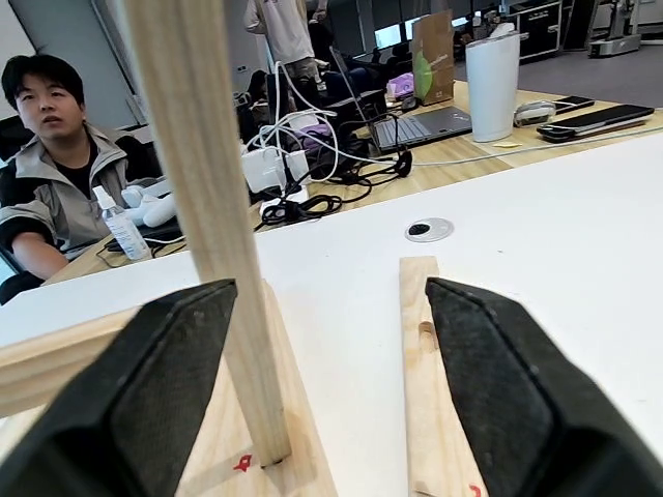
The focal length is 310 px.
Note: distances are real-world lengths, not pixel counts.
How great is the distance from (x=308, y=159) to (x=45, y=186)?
0.870 metres

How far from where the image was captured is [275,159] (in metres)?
0.614

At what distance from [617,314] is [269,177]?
1.808 ft

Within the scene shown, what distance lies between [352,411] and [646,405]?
16.6 cm

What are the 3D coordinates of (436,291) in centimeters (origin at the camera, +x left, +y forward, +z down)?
(-3.1, 9.3, 0.7)

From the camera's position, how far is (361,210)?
493mm

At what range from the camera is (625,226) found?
29.7 centimetres

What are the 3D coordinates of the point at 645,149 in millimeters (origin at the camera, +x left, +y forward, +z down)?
(-410, 405, -153)

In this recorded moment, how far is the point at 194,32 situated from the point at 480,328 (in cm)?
9.8

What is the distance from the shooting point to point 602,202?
33.8cm

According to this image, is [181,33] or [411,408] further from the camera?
[411,408]

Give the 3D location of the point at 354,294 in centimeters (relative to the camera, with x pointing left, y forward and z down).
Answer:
(-2.4, 32.2, 2.8)

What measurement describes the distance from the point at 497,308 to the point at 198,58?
94mm

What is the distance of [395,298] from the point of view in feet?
0.982

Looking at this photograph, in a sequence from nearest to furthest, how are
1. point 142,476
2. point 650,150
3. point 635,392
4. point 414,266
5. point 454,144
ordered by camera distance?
point 142,476, point 635,392, point 414,266, point 650,150, point 454,144

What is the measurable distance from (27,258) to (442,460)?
1128 millimetres

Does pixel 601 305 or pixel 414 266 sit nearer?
pixel 601 305

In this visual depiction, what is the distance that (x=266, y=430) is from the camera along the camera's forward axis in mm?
162

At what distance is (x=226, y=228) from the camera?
10.4 centimetres

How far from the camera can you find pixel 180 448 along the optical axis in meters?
0.070

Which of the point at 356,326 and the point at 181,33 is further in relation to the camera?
the point at 356,326

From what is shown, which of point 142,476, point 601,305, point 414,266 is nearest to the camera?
point 142,476

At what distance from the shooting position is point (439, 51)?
3.608 feet
